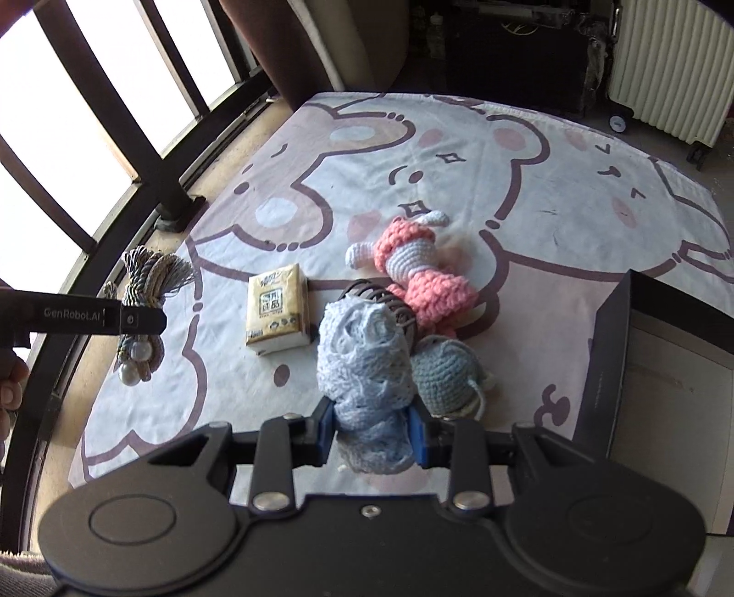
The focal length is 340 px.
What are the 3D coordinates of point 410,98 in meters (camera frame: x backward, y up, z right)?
(-0.451, 0.342, 0.058)

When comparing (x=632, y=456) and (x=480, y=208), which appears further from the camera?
(x=480, y=208)

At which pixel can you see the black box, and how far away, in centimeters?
(610,358), 19.6 centimeters

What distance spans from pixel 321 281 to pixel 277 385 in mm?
106

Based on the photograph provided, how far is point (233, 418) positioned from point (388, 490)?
148 mm

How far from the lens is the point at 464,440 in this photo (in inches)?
3.15

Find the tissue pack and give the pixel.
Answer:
[275,315]

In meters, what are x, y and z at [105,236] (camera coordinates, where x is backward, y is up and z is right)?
(-0.375, 0.121, -0.392)

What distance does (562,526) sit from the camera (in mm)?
44

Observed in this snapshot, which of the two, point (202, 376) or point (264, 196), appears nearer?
point (202, 376)

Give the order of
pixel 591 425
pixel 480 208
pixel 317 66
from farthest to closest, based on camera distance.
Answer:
pixel 317 66 > pixel 480 208 > pixel 591 425

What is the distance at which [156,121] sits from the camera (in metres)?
0.41

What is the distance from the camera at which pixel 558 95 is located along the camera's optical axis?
60.2 centimetres

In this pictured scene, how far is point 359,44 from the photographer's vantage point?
1.480 feet

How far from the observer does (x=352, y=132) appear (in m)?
0.44

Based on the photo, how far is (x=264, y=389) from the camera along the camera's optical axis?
0.28m

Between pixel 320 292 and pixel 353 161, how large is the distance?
0.641 ft

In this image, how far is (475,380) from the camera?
0.22 m

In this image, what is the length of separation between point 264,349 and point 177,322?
0.450 ft

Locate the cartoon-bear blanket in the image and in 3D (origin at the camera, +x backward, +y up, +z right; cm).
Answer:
(459, 138), at (-39.3, 23.6, 11.2)

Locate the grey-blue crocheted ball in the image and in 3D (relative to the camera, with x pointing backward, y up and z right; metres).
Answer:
(445,372), at (-0.209, -0.033, 0.045)

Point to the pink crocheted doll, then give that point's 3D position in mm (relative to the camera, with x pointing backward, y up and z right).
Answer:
[413, 271], at (-268, 38, 31)
